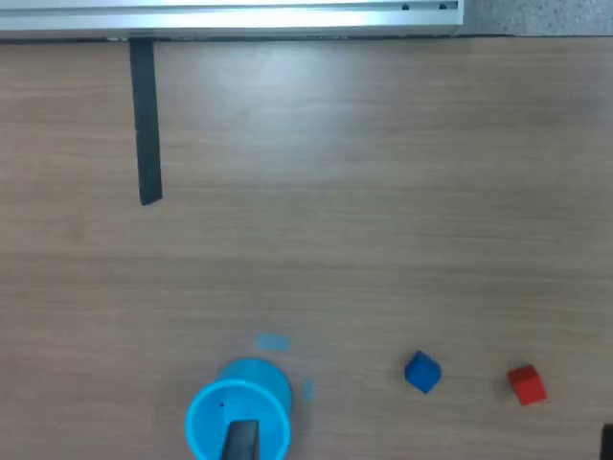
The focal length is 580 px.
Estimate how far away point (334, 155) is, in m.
0.564
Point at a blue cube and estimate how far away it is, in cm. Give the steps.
Position in the image: (421, 372)
Edges: (409, 361), (436, 383)
Size in pixels = √((436 − 409)² + (383 − 361)²) = 35 px
Actual size ≈ 3.3 cm
Depth = focal length × actual size ÷ size in pixels = 580 × 3.3 ÷ 35 = 54.7 cm
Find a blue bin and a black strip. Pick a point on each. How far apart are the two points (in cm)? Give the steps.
Blue bin: at (240, 412), depth ≈ 62.2 cm
Black strip: at (147, 121), depth ≈ 57.6 cm
Difference in the image plane ≈ 31.2 cm
Depth difference = 62.2 − 57.6 = 4.6 cm
Straight-line distance = √(difference in the image plane² + depth difference²) = √(31.2² + 4.6²) = 31.5 cm
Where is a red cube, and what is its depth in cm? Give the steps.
Position in the image: (526, 383)
Edges: (513, 390), (541, 380)
Size in pixels = √((541 − 513)² + (390 − 380)²) = 30 px
Actual size ≈ 2.7 cm
Depth = focal length × actual size ÷ size in pixels = 580 × 2.7 ÷ 30 = 52.2 cm
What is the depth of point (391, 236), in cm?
57.3
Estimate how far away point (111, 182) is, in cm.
59.2
